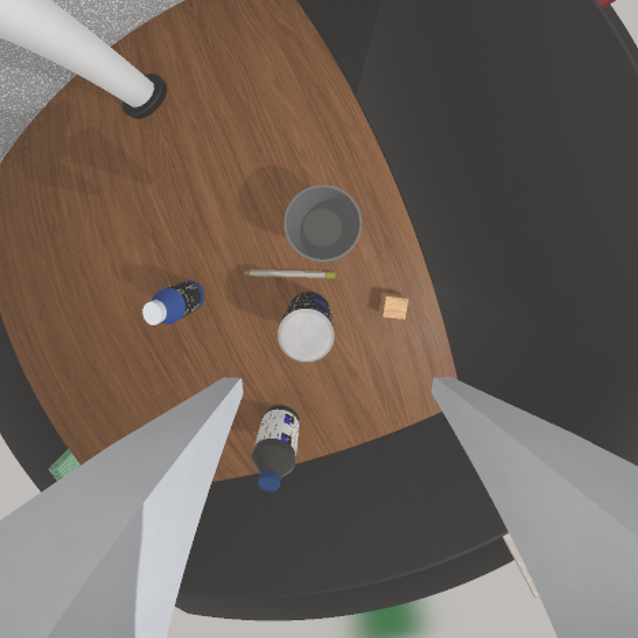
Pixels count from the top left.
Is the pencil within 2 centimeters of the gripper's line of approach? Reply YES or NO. NO
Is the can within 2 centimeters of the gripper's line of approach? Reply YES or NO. NO
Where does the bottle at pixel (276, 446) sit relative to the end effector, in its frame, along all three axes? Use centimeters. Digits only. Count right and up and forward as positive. [-6.8, -21.4, +23.1]
